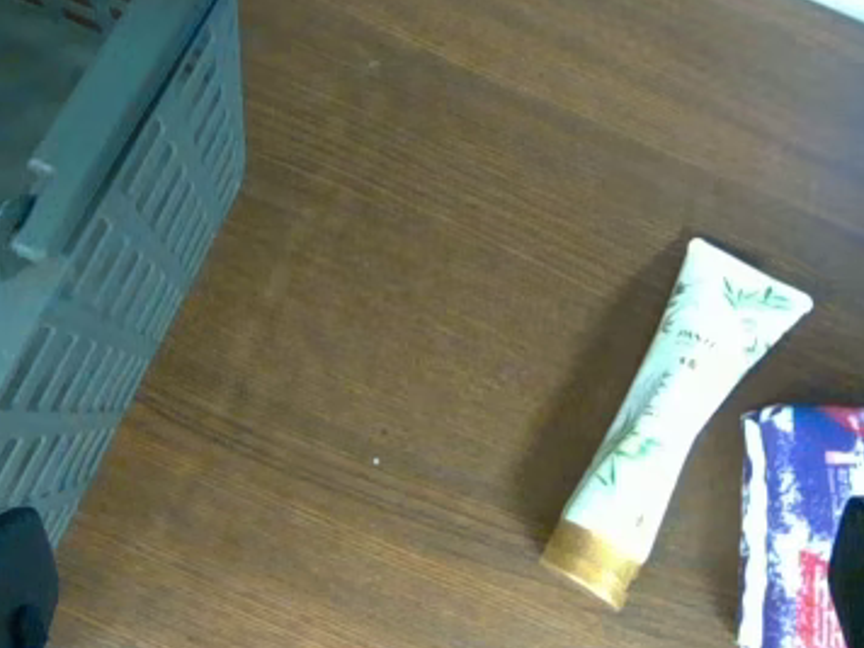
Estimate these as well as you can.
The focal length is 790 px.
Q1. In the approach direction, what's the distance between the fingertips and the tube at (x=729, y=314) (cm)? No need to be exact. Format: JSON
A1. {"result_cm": 33}

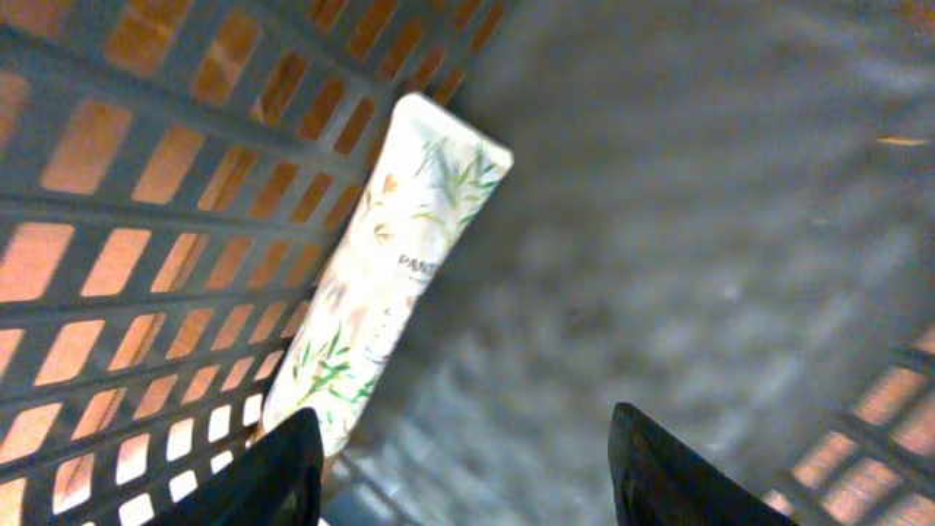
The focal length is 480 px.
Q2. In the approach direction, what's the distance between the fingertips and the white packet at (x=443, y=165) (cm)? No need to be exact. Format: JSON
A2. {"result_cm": 14}

